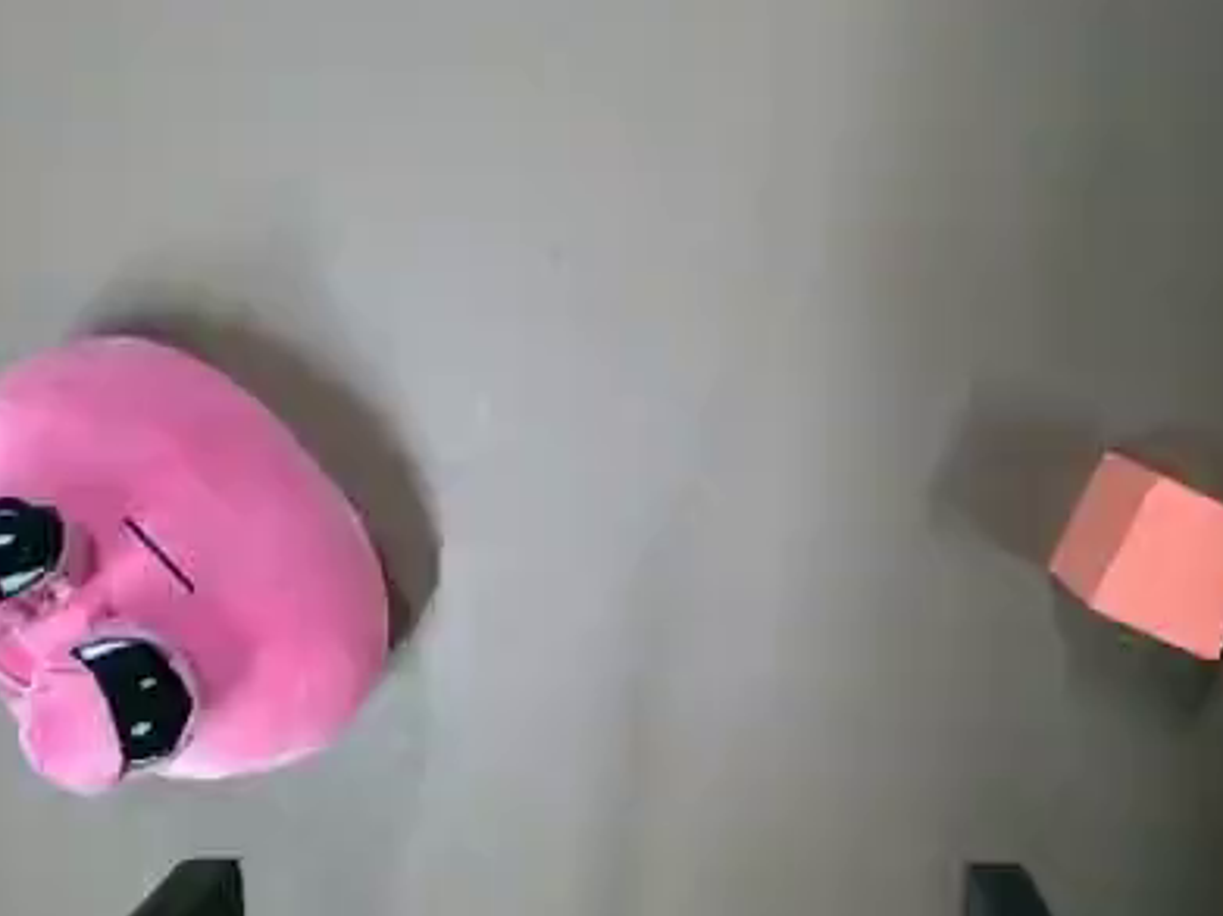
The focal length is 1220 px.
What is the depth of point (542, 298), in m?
0.54
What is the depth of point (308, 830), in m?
0.60
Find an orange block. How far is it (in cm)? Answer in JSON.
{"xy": [1152, 551], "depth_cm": 49.5}
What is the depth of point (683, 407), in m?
0.55
